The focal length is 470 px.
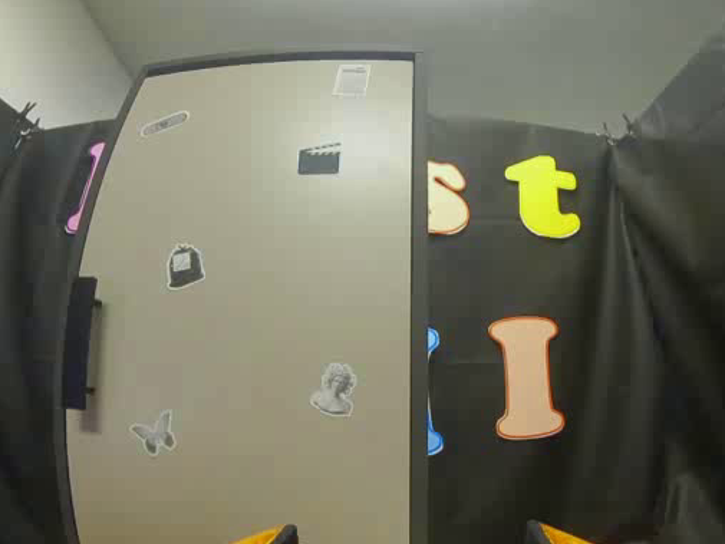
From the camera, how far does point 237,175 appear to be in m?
0.47

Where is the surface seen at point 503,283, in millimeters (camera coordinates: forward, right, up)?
(1029, 327, -25)

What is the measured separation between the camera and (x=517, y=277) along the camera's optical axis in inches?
40.76

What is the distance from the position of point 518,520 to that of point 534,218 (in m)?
0.83

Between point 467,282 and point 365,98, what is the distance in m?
0.64

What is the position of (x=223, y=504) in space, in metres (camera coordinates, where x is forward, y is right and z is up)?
(0.360, -0.138, -0.238)

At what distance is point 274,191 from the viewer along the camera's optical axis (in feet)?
1.50

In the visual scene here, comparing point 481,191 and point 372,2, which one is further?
point 372,2

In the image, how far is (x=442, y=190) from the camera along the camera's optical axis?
3.702ft

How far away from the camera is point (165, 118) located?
1.667ft

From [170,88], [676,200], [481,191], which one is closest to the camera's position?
[170,88]

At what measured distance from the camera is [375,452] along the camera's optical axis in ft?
1.21

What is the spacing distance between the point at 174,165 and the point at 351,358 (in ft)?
1.04

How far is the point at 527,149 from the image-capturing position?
3.902ft

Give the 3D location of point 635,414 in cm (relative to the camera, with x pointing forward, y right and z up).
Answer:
(70.7, 51.3, -29.0)

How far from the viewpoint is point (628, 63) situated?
6.765 ft

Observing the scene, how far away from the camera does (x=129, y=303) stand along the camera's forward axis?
1.400ft

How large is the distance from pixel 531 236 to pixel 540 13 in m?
1.70

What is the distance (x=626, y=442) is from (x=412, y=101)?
773 millimetres

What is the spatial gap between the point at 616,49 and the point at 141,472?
2802mm

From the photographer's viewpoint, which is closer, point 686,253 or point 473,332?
point 686,253

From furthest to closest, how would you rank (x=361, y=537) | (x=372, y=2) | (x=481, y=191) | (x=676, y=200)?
1. (x=372, y=2)
2. (x=481, y=191)
3. (x=676, y=200)
4. (x=361, y=537)

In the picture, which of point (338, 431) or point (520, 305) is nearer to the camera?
point (338, 431)
